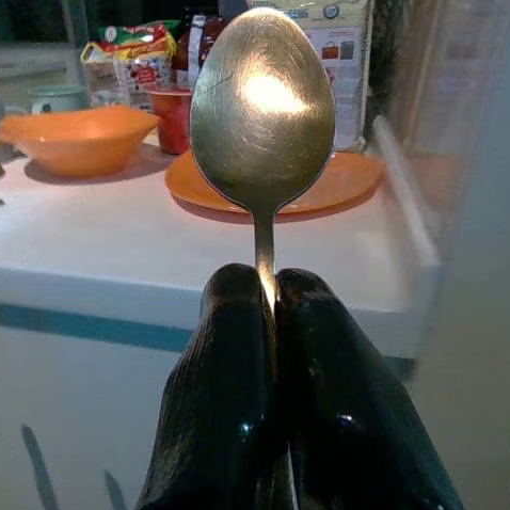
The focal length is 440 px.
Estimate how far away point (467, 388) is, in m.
0.27
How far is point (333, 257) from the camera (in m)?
0.32
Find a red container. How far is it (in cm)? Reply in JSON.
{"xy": [170, 104], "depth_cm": 54.0}
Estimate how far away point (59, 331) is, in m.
0.34
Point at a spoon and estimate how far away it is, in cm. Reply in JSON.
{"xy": [261, 114], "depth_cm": 11.4}
